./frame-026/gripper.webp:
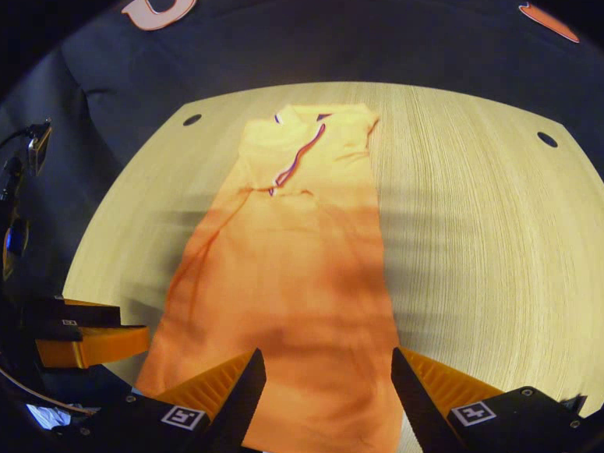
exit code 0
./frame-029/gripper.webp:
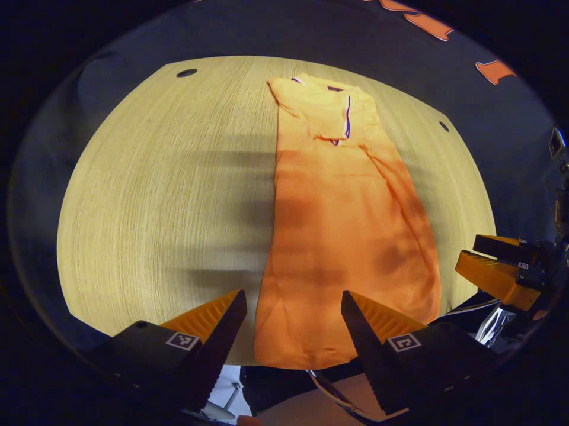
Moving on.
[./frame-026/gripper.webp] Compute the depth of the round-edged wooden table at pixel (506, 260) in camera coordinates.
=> The camera is 209 mm from the round-edged wooden table at pixel (506, 260).
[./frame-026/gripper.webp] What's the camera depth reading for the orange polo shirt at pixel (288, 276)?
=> Estimated at 245 mm.
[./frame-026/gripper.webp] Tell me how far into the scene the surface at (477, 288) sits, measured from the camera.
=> Around 203 mm.
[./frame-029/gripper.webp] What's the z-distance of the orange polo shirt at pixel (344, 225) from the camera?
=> Its depth is about 239 mm.
